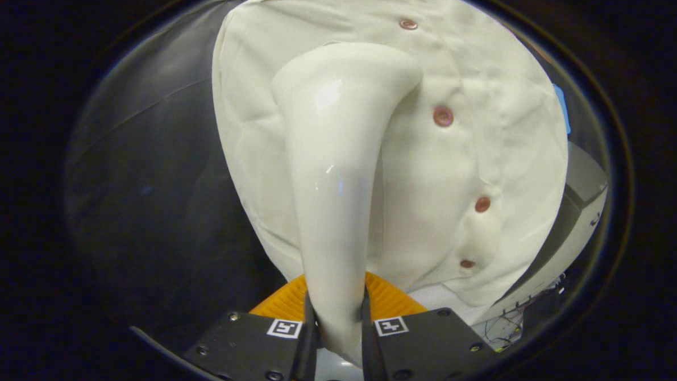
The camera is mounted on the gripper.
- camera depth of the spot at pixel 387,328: 0.055m.
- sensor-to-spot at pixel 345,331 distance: 0.085m.
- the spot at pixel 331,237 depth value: 0.088m.
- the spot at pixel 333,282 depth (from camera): 0.088m.
